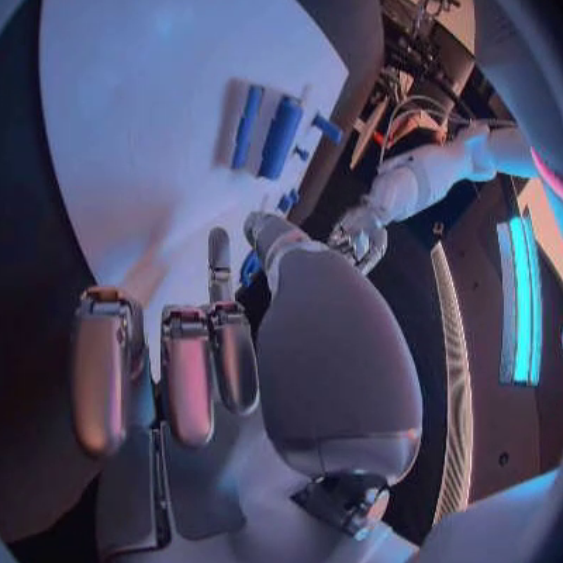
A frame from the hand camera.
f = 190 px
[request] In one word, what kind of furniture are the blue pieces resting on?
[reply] Table
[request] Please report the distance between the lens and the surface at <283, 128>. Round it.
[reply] 5 inches
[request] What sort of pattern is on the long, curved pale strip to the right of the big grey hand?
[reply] Fine, closely spaced lines
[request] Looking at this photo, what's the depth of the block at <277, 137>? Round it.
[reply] 6 inches
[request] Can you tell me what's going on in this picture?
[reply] A robot's metallic hand is seen up close over a pale surface holding several blue pieces, with another pale robotic arm and hand reaching in from the right.
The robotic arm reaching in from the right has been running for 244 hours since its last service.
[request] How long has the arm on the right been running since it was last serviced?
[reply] It has been running for 244 hours since its last service.
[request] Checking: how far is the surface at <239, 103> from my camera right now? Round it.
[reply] 4 inches
